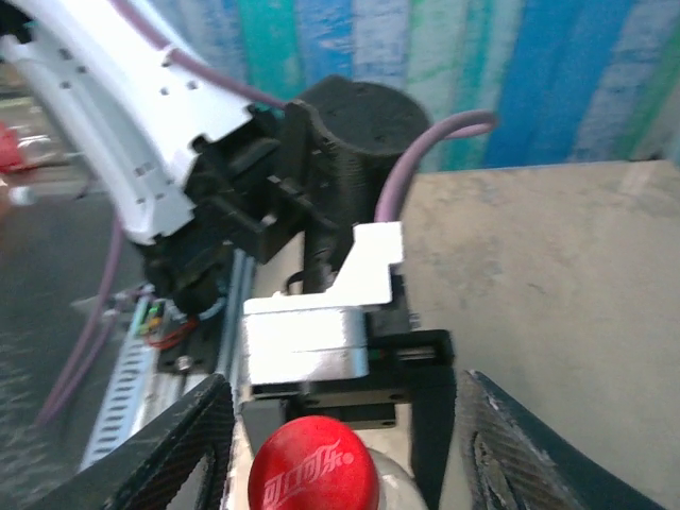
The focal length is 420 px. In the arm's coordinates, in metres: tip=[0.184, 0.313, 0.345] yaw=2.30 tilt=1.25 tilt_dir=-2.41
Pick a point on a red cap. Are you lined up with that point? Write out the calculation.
Red cap: at (313, 463)
Going straight down, the gripper lands: below the image
Gap right in the image ≈ -0.008 m
Gap up in the image ≈ -0.013 m, after correcting for the viewing angle (in raw pixels, the point is above the landing spot)
Image right, in the arm's axes = (cos(yaw), sin(yaw)) = (cos(2.30), sin(2.30)) = (-0.666, 0.746)
Image up, in the arm's axes = (-sin(yaw), cos(yaw)) = (-0.746, -0.666)
Move = gap right × image right + gap up × image up = -0.008 × (-0.666, 0.746) + (-0.013) × (-0.746, -0.666) = (0.015, 0.003) m
New position = tip + move = (0.184, 0.313) + (0.015, 0.003) = (0.199, 0.316) m
Length of the move = √(0.015² + 0.003²) = 0.015 m
Lined up (within 0.02 m)? 0.015 < 0.02, so yes
